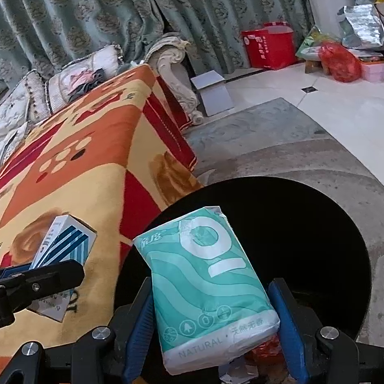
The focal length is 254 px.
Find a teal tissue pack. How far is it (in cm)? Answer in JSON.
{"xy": [210, 290], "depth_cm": 10.1}
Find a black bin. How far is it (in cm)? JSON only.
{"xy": [351, 241], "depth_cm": 17.0}
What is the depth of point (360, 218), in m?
0.689
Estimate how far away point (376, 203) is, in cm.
69.9
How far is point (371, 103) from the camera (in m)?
1.055
